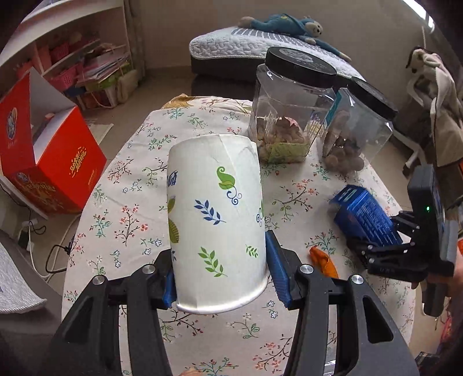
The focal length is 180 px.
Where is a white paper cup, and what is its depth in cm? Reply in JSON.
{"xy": [214, 191], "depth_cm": 8.2}
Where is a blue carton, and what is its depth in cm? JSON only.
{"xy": [360, 217], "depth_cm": 18.0}
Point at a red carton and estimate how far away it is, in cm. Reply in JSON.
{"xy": [76, 165], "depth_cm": 41.0}
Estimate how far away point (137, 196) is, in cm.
23.4
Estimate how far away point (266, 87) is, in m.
0.184
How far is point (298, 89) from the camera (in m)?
0.164
